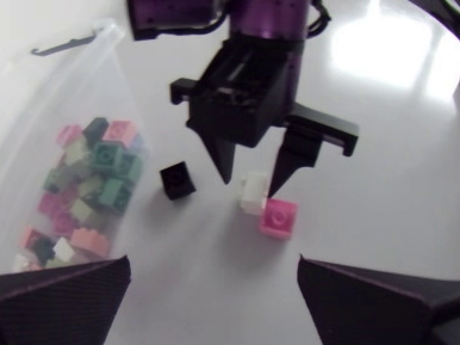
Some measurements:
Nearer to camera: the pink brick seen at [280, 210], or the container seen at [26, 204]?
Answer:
The container is closest.
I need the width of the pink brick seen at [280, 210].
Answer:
0.030 m wide.
